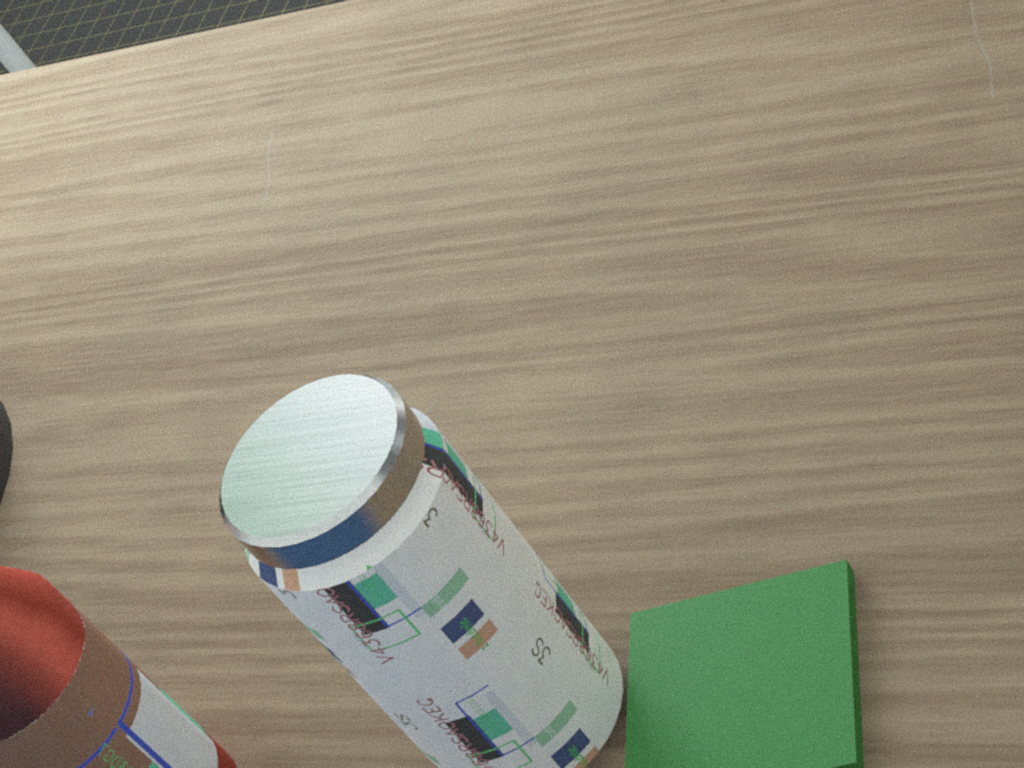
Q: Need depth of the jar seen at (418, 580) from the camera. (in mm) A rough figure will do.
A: 632
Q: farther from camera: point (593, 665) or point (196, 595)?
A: point (196, 595)
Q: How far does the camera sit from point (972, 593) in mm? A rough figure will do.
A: 680
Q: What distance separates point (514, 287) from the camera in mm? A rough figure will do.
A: 885
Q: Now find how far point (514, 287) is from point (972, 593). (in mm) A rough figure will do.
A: 270
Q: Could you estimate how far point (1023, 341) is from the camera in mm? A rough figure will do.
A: 737
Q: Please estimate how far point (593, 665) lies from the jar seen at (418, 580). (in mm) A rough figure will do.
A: 91
